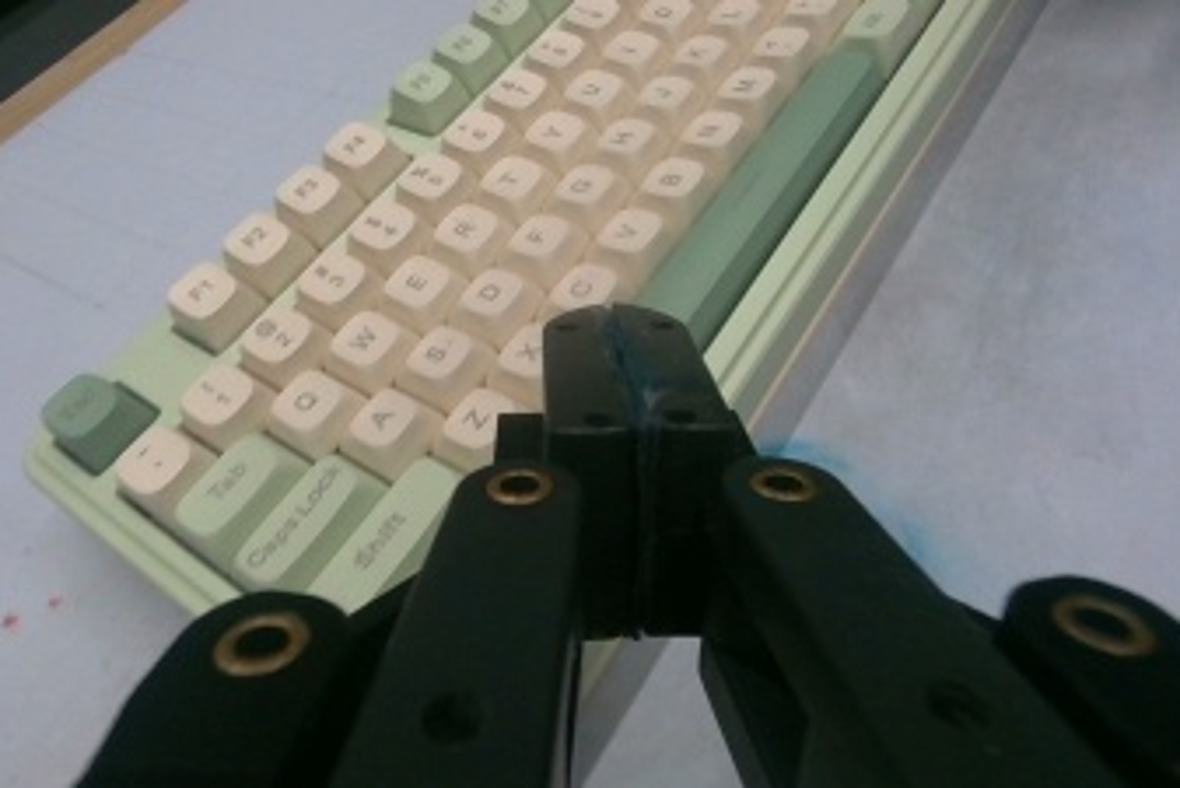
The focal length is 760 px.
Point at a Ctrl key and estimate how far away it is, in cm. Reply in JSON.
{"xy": [96, 411], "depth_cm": 16.7}
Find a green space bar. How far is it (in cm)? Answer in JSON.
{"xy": [705, 274], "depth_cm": 16.1}
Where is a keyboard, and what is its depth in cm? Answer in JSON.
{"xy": [646, 152], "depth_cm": 18.8}
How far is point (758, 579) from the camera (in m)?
0.07
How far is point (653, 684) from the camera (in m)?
0.14
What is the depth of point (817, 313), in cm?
17.6
